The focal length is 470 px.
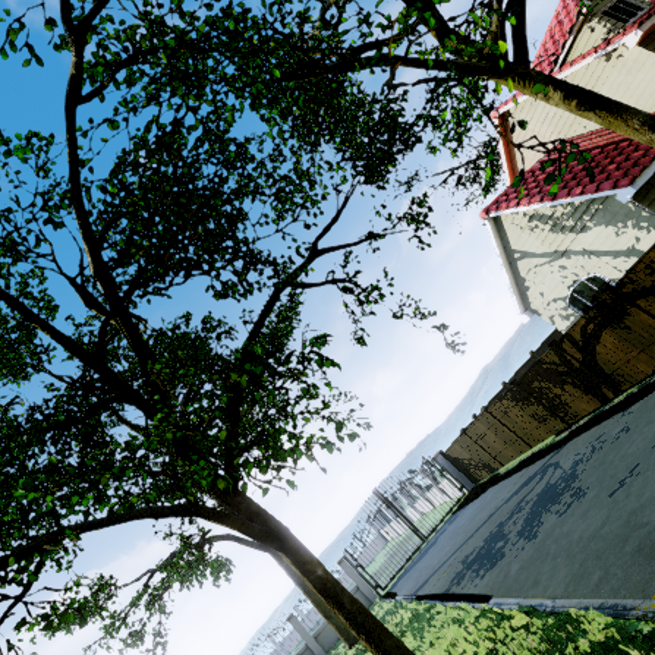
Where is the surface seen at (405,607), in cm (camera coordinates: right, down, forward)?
(238, 884, 1454)

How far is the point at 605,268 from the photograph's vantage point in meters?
15.7

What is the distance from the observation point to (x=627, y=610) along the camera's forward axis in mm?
5538

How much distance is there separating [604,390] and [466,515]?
8442mm

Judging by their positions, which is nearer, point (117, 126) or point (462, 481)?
point (117, 126)

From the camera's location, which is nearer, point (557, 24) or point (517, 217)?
point (517, 217)

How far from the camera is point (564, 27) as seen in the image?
17.7 meters

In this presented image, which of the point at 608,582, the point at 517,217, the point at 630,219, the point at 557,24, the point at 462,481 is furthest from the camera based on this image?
the point at 462,481

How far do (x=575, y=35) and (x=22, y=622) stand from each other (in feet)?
71.0

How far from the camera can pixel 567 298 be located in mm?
17450

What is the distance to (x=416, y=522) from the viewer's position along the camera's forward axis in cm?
3314

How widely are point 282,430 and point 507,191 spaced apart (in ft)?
53.8

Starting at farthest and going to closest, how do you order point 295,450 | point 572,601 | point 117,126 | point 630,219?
point 630,219
point 117,126
point 572,601
point 295,450

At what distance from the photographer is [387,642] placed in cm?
552

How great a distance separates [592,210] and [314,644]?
20379 mm

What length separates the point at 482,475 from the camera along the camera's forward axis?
23.2 m

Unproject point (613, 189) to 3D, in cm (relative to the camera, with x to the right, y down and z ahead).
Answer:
(779, -374, 1374)

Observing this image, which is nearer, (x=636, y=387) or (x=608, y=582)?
(x=608, y=582)

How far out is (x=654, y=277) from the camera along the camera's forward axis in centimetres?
1104

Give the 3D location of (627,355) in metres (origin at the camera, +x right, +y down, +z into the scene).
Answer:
(7.76, 0.78, 12.83)

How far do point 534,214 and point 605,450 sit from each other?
850cm

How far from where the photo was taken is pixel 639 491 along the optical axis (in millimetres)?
7755

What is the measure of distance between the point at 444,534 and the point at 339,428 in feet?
64.1
